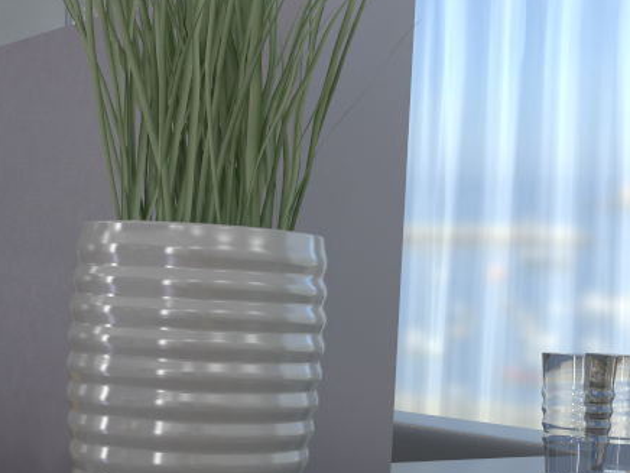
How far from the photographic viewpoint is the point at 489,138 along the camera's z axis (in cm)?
497

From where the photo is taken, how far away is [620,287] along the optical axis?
440 centimetres

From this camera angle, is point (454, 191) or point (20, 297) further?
point (454, 191)

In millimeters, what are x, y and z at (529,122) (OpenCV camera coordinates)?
(804, -427, 4762)

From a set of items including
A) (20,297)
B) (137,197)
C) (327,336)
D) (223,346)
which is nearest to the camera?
(223,346)

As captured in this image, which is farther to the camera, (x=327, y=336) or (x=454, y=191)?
(x=454, y=191)

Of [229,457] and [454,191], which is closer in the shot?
[229,457]

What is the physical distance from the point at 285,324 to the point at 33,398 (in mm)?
522

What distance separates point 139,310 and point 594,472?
2.04 ft

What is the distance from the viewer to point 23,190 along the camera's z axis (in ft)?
3.99

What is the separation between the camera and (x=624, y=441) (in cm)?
126

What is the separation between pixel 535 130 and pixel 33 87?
146 inches

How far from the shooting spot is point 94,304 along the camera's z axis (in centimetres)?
71

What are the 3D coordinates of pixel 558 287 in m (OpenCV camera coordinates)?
(0.88, 0.18, 4.58)

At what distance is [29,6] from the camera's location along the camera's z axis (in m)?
5.36

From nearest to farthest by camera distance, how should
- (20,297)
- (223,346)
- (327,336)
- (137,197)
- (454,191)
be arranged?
(223,346) < (137,197) < (327,336) < (20,297) < (454,191)

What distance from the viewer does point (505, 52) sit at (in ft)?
16.2

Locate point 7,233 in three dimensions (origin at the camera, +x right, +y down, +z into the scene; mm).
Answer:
(-289, -2, 1238)

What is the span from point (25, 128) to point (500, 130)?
385 cm

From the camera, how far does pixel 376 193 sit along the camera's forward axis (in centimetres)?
91

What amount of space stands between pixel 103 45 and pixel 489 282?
3.91 metres

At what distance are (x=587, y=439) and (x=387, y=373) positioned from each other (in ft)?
1.09

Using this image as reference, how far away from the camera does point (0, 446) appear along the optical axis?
1212 millimetres
